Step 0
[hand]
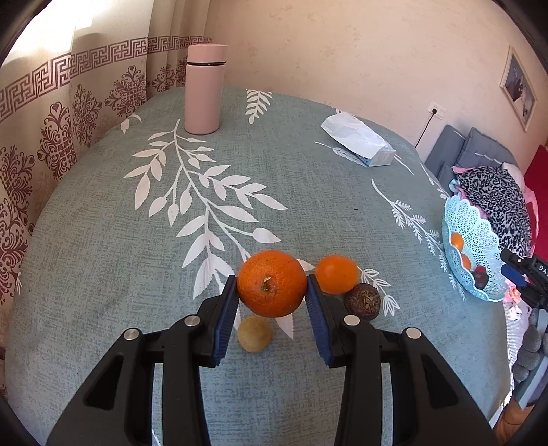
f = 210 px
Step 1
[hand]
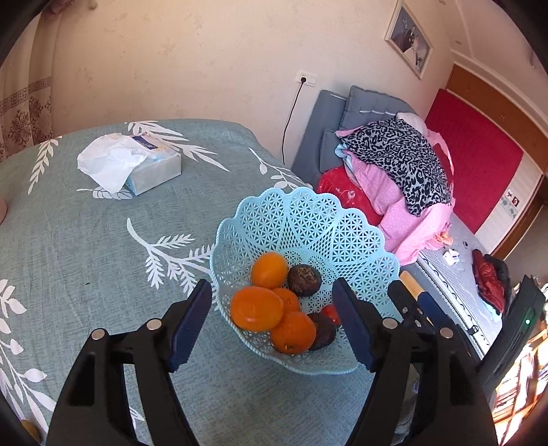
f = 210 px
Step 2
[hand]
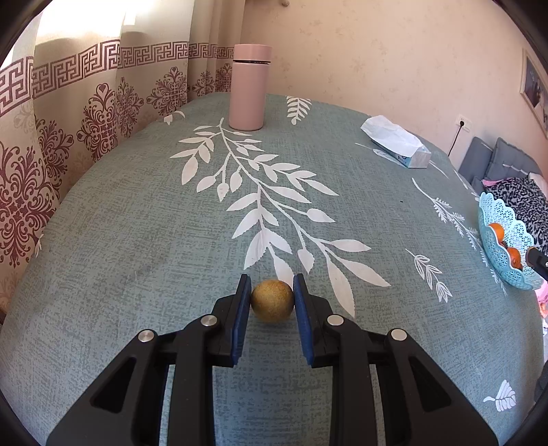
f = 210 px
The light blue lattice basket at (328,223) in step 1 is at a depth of 28.2 cm.
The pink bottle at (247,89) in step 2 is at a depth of 29.4 cm.
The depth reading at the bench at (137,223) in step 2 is 16.0 cm.
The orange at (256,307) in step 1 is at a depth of 14.6 cm.
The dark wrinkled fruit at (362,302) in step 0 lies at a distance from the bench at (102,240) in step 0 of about 25.8 cm.
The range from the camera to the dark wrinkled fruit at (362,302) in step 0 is 17.1 cm.
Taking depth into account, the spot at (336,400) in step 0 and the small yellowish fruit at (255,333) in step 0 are 9.2 cm apart.
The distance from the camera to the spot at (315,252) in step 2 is 17.6 cm.
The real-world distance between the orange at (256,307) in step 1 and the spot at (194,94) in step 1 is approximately 115.6 cm.
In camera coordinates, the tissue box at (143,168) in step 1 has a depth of 24.5 cm.
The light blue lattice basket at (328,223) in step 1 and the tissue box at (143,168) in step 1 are 26.7 cm apart.
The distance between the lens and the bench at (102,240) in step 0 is 16.1 cm.
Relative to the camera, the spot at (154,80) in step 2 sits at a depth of 35.0 cm.
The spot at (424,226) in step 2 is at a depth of 22.6 cm.
